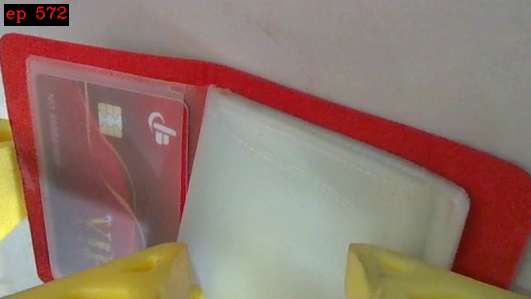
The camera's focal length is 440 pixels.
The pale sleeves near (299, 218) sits 2.6 cm from the gripper's fingertips.
